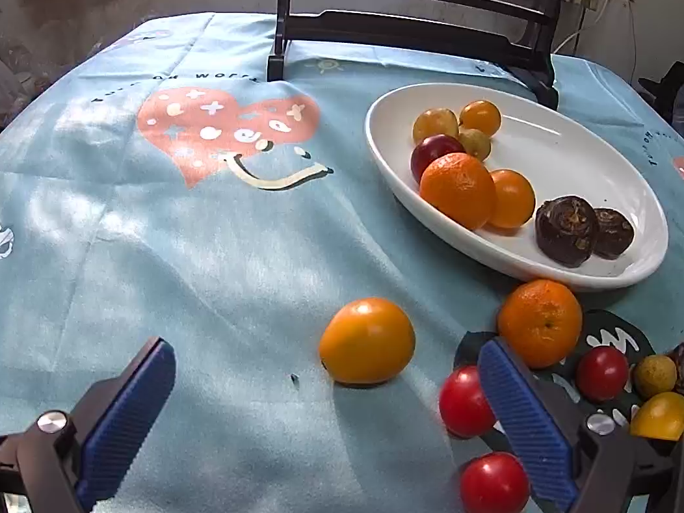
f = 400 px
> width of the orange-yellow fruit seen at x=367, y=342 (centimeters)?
I'd estimate 4.2 cm.
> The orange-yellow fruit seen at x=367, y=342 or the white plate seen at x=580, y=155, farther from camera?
The white plate is the more distant one.
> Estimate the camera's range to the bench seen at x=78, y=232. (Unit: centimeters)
Its depth is about 21.6 cm.
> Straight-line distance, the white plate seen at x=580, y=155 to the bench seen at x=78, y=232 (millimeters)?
Somewhere around 427 mm.
